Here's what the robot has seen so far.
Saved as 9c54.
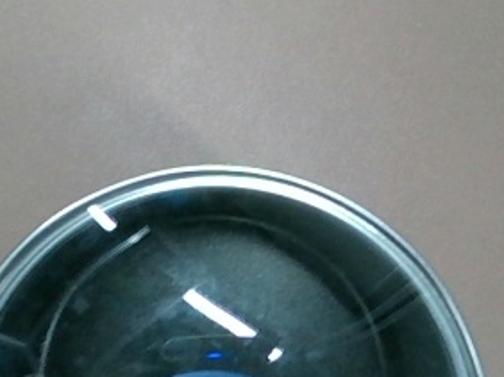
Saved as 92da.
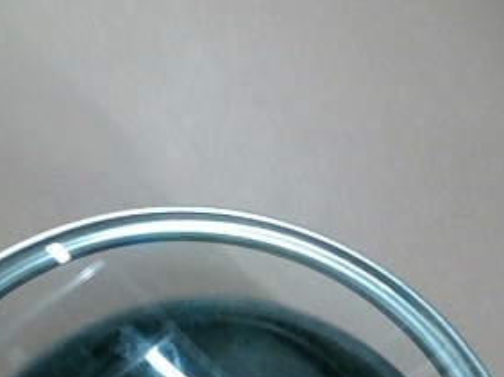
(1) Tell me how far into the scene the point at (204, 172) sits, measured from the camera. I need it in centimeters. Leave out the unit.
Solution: 29.9
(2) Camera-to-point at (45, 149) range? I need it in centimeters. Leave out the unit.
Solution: 29.7
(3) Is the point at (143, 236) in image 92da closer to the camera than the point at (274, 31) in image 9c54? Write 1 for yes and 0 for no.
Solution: 1
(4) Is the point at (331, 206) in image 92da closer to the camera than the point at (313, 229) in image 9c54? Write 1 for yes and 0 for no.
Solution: 0
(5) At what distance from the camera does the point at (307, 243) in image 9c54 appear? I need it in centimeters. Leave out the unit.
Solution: 23.6
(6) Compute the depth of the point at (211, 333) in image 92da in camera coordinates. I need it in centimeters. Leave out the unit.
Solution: 20.4
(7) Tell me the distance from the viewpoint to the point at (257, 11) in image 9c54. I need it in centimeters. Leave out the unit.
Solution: 31.0
